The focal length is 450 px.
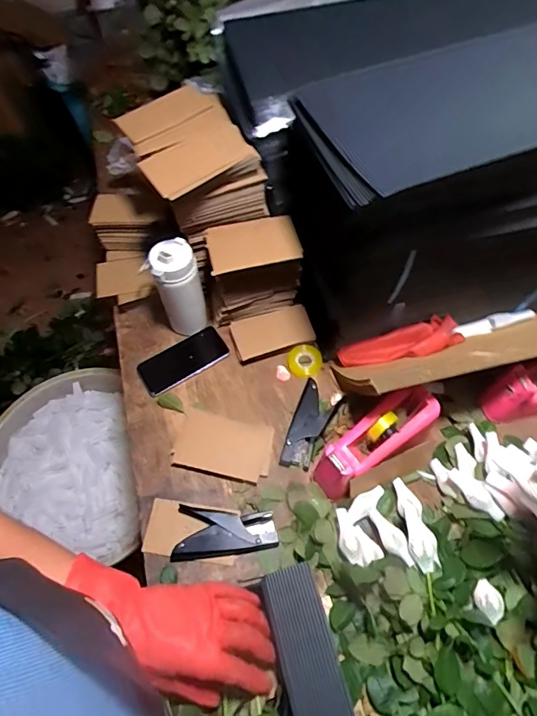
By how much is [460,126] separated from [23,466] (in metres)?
1.284

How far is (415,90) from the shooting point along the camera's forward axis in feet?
1.888

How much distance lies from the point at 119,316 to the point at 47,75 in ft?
5.786

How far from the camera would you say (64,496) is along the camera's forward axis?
3.983 ft

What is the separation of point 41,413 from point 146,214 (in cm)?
76.6

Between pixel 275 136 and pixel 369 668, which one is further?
pixel 275 136

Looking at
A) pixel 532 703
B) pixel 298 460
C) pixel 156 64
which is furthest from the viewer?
pixel 156 64

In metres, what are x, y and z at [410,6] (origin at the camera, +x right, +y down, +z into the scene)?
(0.240, -0.590, 0.761)

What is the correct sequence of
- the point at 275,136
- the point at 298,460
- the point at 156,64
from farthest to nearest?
the point at 156,64 > the point at 298,460 > the point at 275,136

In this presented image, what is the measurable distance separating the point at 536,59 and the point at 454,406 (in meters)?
0.502

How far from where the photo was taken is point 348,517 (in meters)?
0.662

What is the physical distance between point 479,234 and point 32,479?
4.014 ft

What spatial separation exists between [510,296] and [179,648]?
2.316 ft

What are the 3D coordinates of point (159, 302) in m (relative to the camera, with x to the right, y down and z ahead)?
(-0.204, -0.103, 0.846)

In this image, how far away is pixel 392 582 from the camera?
22.67 inches

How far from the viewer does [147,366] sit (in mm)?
815

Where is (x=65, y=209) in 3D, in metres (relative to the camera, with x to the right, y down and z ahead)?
(-1.027, -0.749, 2.286)

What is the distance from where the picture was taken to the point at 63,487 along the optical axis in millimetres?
1217

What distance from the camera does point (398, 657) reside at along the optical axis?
0.554 meters

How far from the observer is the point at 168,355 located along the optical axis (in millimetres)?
827

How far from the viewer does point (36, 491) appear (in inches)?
47.75

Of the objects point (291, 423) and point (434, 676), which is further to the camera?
point (291, 423)

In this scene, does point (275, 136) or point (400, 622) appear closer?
point (400, 622)
